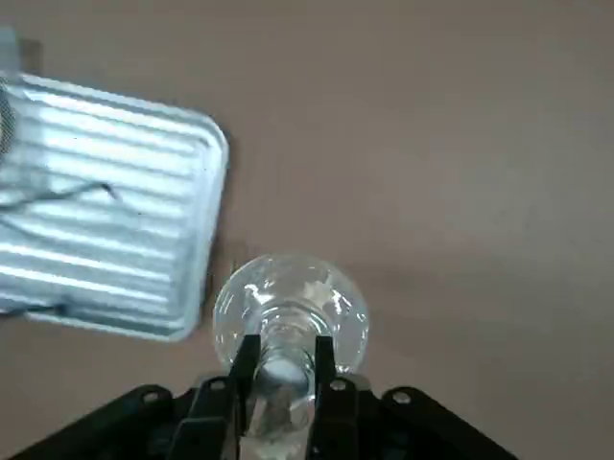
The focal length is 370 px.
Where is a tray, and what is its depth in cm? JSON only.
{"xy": [120, 258], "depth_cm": 32.3}
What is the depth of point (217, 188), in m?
0.316
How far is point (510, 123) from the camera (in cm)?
33.1
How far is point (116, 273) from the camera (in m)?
0.325
